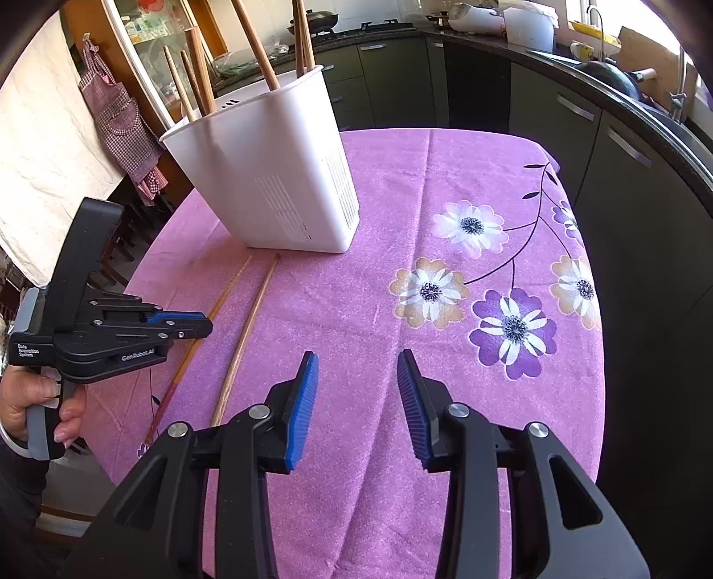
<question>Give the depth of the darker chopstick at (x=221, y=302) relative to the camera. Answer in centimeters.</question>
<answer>25.9 centimeters</answer>
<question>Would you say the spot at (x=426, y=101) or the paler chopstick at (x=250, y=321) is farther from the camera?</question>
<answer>The spot at (x=426, y=101)</answer>
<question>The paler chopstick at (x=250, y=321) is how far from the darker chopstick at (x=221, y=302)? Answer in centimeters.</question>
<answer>4.9 centimeters</answer>
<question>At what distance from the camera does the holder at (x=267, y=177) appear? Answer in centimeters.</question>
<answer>18.4 centimeters</answer>
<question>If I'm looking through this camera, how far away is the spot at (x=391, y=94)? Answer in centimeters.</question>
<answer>136.7 centimeters</answer>
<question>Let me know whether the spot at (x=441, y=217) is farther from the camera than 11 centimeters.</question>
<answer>Yes</answer>
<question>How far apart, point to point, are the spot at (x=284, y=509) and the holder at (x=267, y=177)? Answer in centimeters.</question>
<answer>24.2 centimeters</answer>
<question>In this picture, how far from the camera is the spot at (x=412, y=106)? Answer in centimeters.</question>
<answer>143.9 centimeters</answer>
